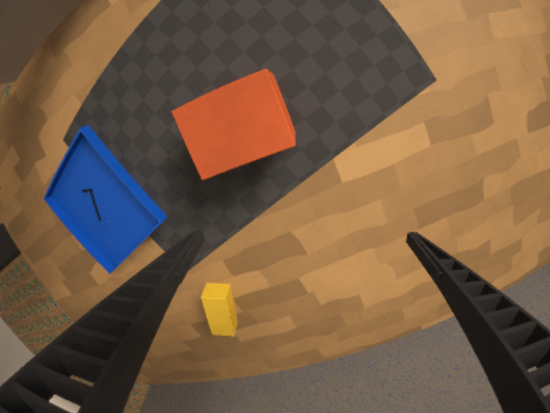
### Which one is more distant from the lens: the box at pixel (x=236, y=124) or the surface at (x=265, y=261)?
The surface at (x=265, y=261) sits farther back.

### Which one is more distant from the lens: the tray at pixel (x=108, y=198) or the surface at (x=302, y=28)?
The tray at pixel (x=108, y=198) sits farther back.

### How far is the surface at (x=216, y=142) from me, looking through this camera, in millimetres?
I'd estimate 236 millimetres.

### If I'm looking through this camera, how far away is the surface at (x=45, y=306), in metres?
The surface at (x=45, y=306) sits about 1.821 metres away.

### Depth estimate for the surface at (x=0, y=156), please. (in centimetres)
Roughly 35.0 centimetres from the viewpoint.

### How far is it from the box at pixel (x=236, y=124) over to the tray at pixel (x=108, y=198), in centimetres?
It's about 26.5 centimetres.

